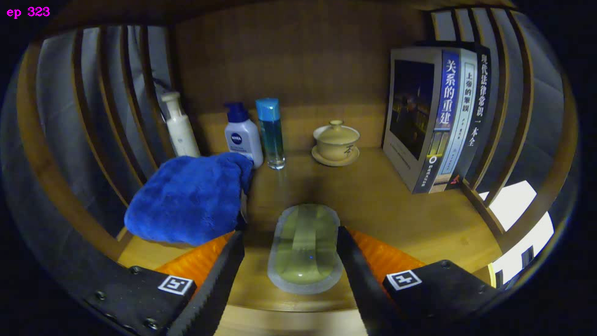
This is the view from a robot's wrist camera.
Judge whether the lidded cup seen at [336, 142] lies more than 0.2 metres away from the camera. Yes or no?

Yes

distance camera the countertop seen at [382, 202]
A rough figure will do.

Approximately 0.28 metres

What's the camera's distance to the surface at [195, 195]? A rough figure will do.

Approximately 0.22 metres

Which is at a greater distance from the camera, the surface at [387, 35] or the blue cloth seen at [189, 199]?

The surface at [387, 35]

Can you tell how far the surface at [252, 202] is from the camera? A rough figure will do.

Approximately 0.29 metres

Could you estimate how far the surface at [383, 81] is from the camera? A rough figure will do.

Approximately 0.34 metres

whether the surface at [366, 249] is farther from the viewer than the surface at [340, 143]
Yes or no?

No

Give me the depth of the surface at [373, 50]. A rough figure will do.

Approximately 0.30 metres

